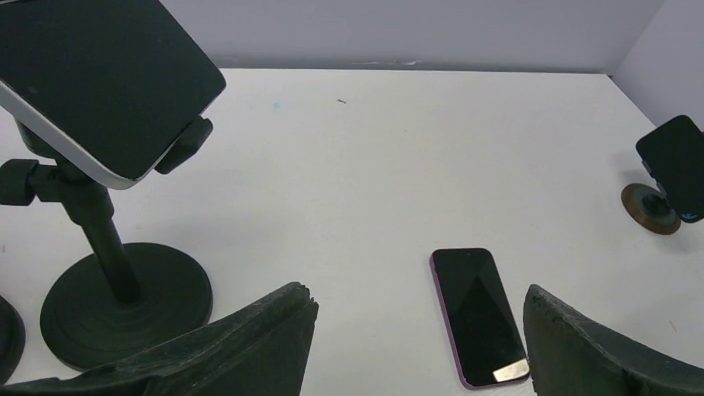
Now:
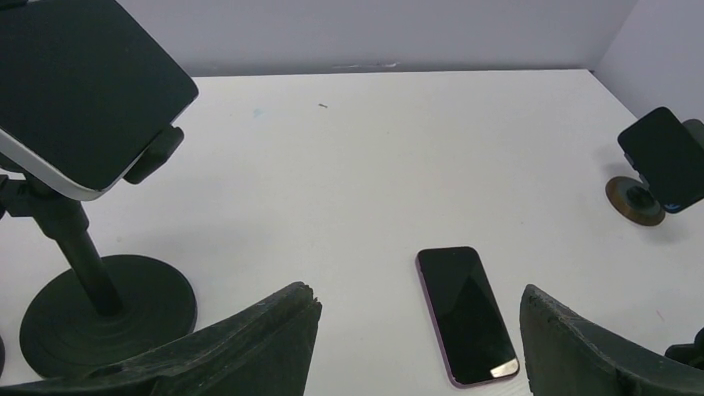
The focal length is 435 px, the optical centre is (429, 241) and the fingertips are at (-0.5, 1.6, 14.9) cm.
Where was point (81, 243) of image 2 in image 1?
[105, 230]
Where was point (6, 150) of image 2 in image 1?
[45, 135]
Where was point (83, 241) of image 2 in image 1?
[107, 228]
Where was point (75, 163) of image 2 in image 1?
[110, 151]
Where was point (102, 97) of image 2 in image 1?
[136, 86]
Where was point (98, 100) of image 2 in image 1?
[132, 90]
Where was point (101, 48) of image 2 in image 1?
[136, 38]
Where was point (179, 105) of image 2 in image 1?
[207, 97]
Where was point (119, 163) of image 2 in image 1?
[152, 153]
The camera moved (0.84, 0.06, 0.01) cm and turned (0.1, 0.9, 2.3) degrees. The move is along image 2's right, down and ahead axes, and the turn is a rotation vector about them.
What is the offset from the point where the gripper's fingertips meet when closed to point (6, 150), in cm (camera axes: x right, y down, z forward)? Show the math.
In image 1: (45, 135)
Lens distortion: small
Corrected for the turn = (45, 135) rotated by (-0.1, -0.9, -2.3) degrees = (29, 150)
Shift in x = 29 − 6 = 23 px
Pixels from centre = 29 − 429 = -400 px
Depth = (focal length × move right − pixels from centre × move ahead) / shift = (435 × 0.84 − (-400) × 0.01) / 23 = (365.4 − (-4)) / 23 = 369.4 / 23 = 16.1 cm
Right of the camera ≈ -15.9 cm
Down from the camera ≈ -3.4 cm
From the fingertips = (right, down, depth) − fingertips = (-15.9, -3.4, 16.1) − (-0.5, 1.6, 14.9) = (-15.4, -5.0, 1.2) cm
Between the fingers? no
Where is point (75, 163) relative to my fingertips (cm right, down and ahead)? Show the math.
In image 1: (110, 151)
Lens distortion: small
Corrected for the turn = (110, 151) rotated by (-0.1, -0.9, -2.3) degrees = (96, 164)
Shift in x = 96 − 75 = 21 px
Pixels from centre = 96 − 429 = -333 px
Depth = (focal length × move right − pixels from centre × move ahead) / shift = (435 × 0.84 − (-333) × 0.01) / 21 = (365.4 − (-3.33)) / 21 = 368.73 / 21 = 17.6 cm
Right of the camera ≈ -14.6 cm
Down from the camera ≈ -3.2 cm
From the fingertips = (right, down, depth) − fingertips = (-14.6, -3.2, 17.6) − (-0.5, 1.6, 14.9) = (-14.1, -4.8, 2.7) cm
Between the fingers? no
